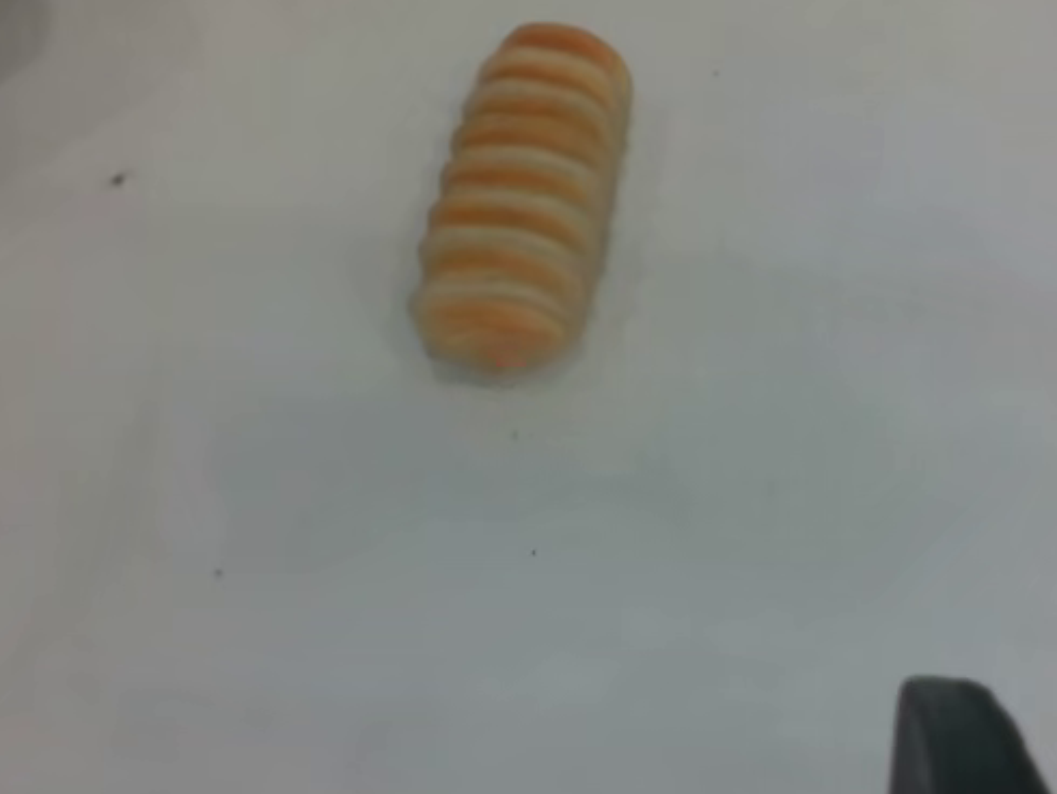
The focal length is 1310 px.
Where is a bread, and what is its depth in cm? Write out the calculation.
Position in the image: (512, 253)
Endpoints: (444, 177), (606, 221)
Size in the image = sqrt((606 - 444)^2 + (221 - 177)^2) = 168 px
Physical size ≈ 6.0 cm
Depth = focal length * physical size / size in the image = 1310 * 6.0 / 168 = 46.8 cm
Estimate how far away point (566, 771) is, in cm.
41.4
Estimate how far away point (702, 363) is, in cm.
47.7
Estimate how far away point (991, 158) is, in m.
0.517
